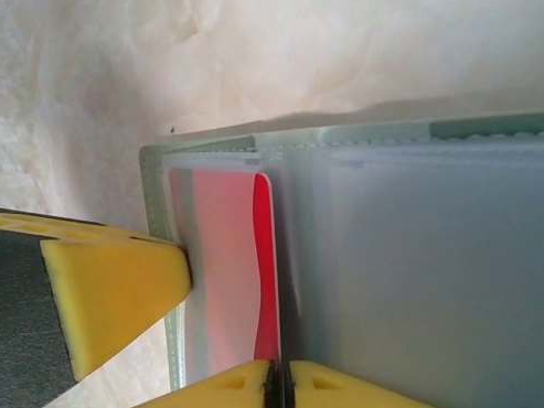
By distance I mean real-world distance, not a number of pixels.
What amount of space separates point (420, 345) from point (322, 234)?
27 mm

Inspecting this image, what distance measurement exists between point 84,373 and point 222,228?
48mm

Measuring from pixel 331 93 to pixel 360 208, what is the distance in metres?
0.024

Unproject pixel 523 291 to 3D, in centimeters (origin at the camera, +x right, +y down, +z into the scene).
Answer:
(3.3, 1.1, 5.5)

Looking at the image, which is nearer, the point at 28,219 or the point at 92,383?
the point at 28,219

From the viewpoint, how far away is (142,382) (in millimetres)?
190

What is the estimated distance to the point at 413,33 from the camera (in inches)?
2.73

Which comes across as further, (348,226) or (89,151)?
(89,151)

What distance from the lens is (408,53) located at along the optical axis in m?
0.071

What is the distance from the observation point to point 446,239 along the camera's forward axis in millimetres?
63

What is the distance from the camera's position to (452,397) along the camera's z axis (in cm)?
6.6

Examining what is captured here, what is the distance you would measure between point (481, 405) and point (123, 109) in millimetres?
136

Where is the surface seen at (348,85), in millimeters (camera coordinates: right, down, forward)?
(14, -22, 80)

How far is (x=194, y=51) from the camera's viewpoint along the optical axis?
4.47 inches

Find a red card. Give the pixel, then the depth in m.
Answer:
[223, 268], 0.114 m

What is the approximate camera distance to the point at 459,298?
0.063 m

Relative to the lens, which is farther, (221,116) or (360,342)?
(221,116)

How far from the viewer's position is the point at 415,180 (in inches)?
2.62
